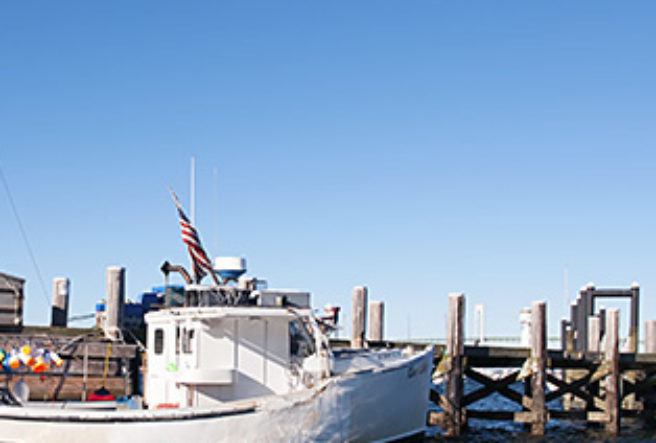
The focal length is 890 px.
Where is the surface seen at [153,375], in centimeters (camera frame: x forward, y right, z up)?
(1834, -367, -324)

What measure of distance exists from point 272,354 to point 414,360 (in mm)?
3423

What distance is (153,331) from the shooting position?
18.6 meters

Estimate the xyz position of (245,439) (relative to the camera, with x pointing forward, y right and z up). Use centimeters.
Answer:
(1672, -156, -418)

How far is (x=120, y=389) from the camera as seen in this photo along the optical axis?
2114cm

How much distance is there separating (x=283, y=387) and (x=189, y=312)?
248 cm

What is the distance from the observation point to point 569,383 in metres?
27.8

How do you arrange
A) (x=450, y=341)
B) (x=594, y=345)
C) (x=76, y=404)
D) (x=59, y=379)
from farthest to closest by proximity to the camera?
(x=594, y=345) → (x=450, y=341) → (x=59, y=379) → (x=76, y=404)

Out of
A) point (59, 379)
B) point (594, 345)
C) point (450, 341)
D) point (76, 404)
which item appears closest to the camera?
point (76, 404)

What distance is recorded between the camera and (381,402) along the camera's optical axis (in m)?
18.6

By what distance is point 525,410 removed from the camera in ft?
87.7

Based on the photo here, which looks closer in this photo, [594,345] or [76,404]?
[76,404]

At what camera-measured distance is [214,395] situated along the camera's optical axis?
57.8ft

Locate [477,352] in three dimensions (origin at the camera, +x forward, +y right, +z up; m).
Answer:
(25.85, 4.18, -3.74)

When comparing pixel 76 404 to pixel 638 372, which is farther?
pixel 638 372

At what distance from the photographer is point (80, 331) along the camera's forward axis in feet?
72.7

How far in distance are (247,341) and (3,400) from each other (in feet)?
16.4

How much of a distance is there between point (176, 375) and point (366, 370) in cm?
390

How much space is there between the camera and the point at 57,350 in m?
20.6

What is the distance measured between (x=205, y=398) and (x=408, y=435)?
4.73 metres

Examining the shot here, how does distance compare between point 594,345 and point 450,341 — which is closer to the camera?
point 450,341

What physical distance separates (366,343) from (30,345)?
31.7ft

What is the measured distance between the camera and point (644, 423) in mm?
29293
